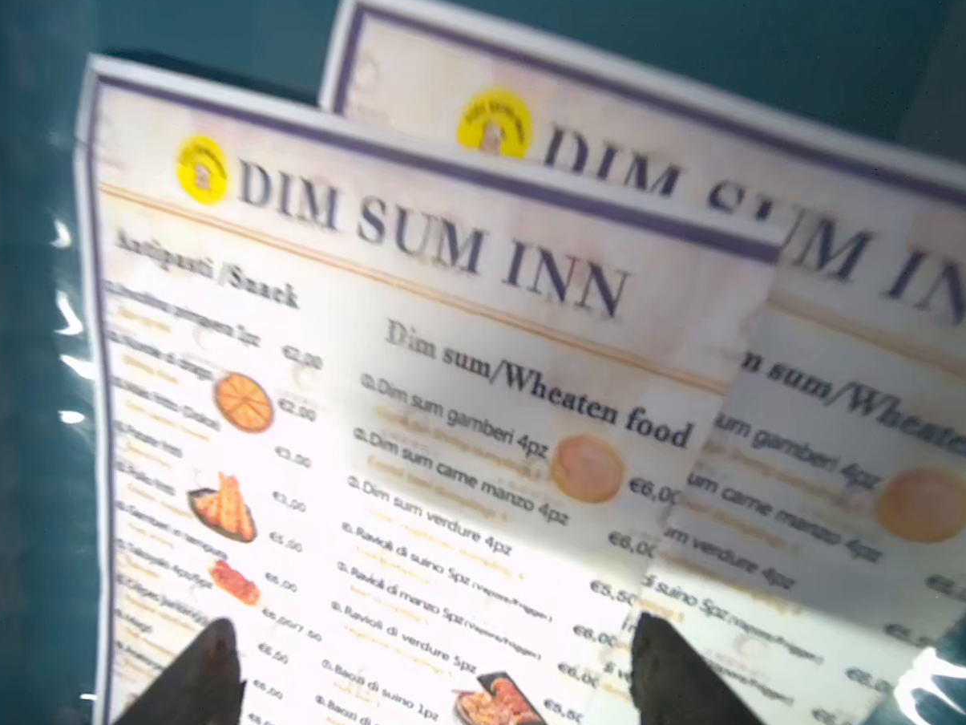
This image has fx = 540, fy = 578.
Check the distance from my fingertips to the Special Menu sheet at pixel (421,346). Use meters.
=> around 0.05 m
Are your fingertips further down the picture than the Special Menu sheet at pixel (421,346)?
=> yes
